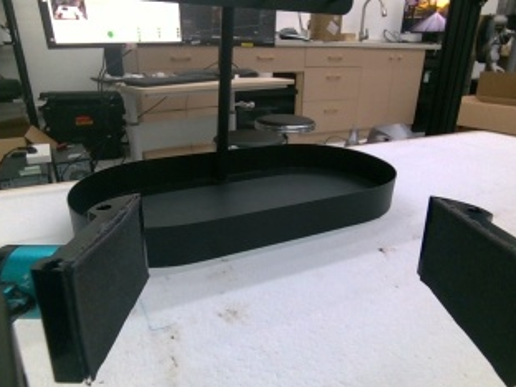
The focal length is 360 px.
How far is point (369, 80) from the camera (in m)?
2.451
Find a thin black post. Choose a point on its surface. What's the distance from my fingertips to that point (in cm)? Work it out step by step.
Where the fingertips would meet: pixel (278, 222), depth ≈ 11.4 cm
Thin black post: pixel (450, 78), depth ≈ 150.3 cm
Forward = object depth − fingertip depth = 150.3 − 11.4 = 138.9 cm
Right of the fingertips ≈ 84.3 cm
Down from the fingertips ≈ -51.4 cm
Total distance = √(forward² + right² + down²) = √(138.9² + 84.3² + (-51.4)²) = 170.4 cm
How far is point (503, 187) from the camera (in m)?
0.390
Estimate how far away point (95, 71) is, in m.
2.811
